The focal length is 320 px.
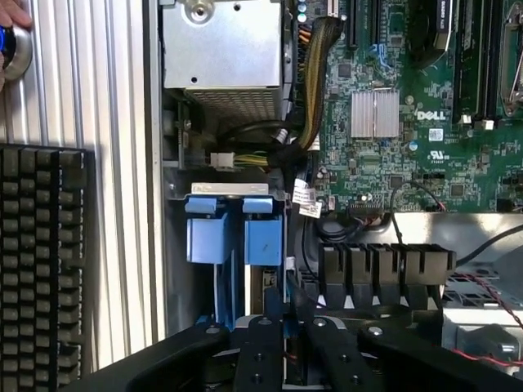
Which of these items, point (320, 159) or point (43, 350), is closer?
point (320, 159)

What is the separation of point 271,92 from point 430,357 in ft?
0.47

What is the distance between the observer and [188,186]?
205mm

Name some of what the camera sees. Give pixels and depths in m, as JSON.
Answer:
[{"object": "blue-framed disk", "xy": [262, 242], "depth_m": 0.186}]

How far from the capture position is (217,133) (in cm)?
25.3

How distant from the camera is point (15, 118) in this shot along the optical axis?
1.169ft

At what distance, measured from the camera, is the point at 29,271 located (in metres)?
0.33

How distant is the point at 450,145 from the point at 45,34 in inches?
17.26

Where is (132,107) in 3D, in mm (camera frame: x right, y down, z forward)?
(-141, -101, 349)

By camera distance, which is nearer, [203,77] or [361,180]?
[203,77]

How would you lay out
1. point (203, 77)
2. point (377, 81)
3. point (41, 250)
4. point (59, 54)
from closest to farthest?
1. point (203, 77)
2. point (377, 81)
3. point (41, 250)
4. point (59, 54)

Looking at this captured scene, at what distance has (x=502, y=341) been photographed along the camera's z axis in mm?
184

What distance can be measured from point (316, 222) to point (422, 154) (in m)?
0.12

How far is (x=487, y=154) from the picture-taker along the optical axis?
0.30m

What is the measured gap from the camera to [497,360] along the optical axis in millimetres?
182

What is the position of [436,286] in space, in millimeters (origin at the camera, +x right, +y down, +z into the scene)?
(133, 67, 243)

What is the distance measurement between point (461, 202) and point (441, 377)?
0.917 ft

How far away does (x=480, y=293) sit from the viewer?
0.880ft
